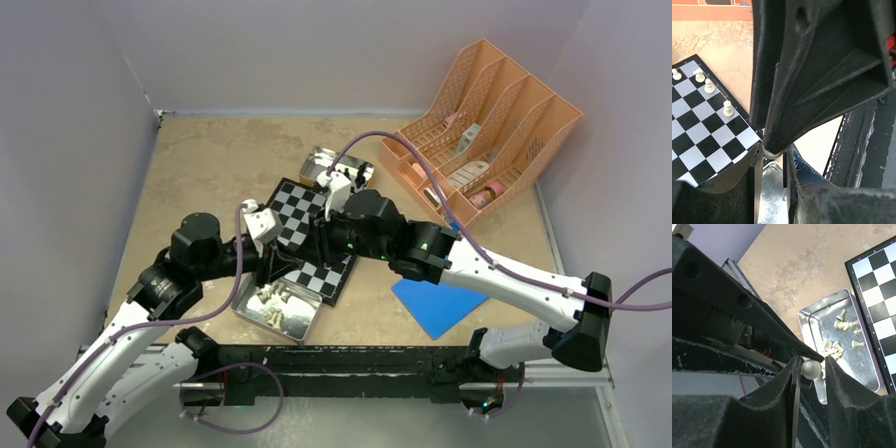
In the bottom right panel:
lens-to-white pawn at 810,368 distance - 14.9 centimeters
